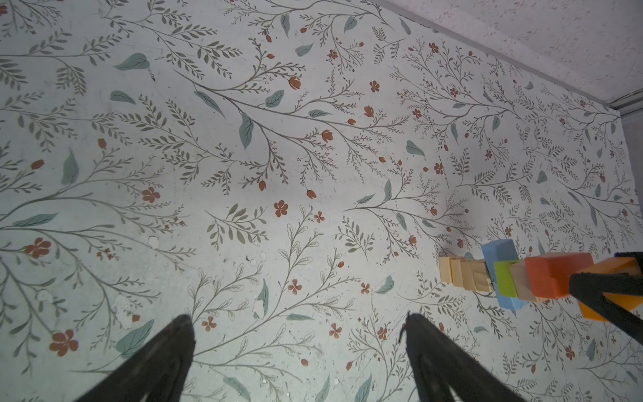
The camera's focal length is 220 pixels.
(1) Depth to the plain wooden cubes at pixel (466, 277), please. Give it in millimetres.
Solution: around 259 mm
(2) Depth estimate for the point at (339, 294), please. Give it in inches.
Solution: around 9.9 in
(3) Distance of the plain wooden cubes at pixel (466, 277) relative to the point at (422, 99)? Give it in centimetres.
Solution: around 23.8 cm
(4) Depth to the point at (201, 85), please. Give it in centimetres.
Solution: around 25.3 cm
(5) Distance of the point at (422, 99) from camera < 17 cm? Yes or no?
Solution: no
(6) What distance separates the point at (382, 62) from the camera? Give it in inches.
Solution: around 13.1 in
